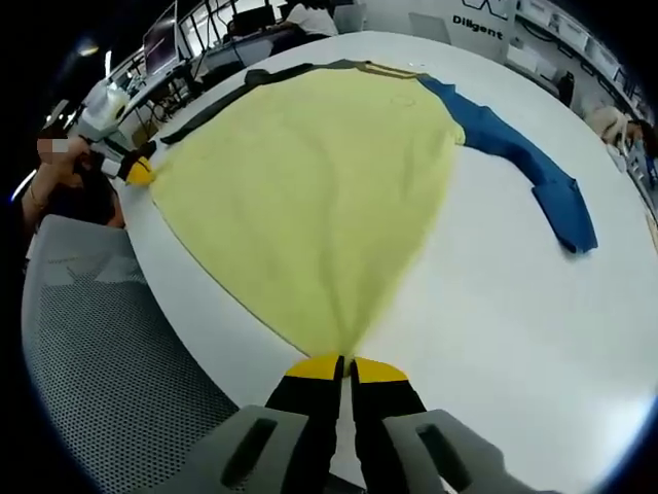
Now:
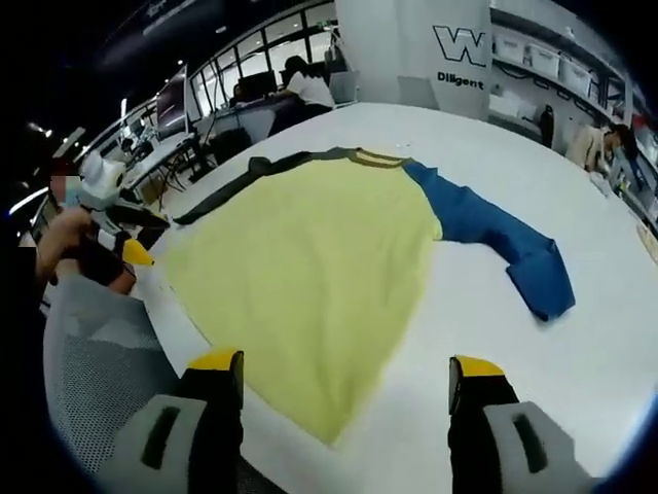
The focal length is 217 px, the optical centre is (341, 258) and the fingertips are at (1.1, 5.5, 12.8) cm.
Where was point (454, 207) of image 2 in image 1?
[475, 120]
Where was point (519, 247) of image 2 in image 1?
[544, 170]
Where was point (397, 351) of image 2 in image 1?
[419, 255]
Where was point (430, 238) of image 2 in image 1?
[452, 140]
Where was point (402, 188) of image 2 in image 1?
[418, 96]
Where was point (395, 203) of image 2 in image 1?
[410, 109]
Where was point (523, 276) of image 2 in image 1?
[549, 201]
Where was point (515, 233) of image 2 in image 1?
[539, 157]
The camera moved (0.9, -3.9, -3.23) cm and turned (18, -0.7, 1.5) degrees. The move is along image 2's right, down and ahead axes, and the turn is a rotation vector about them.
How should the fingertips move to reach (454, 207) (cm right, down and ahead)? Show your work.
Match in image 1: (475, 120)
Lens distortion: too large to triangulate
Depth ≈ 27.4 cm
Right of the camera ≈ 16.2 cm
Down from the camera ≈ -7.3 cm
From the fingertips = (right, down, depth) − fingertips = (16.2, -7.3, 27.4) − (1.1, 5.5, 12.8) = (15.1, -12.8, 14.6) cm
Would the fingertips close on that exact spot? no
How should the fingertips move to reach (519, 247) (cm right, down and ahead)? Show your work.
Match in image 1: (544, 170)
Lens distortion: too large to triangulate
Depth ≈ 20.3 cm
Right of the camera ≈ 22.2 cm
Down from the camera ≈ -1.3 cm
From the fingertips = (right, down, depth) − fingertips = (22.2, -1.3, 20.3) − (1.1, 5.5, 12.8) = (21.1, -6.8, 7.5) cm
Would the fingertips close on that exact spot? no
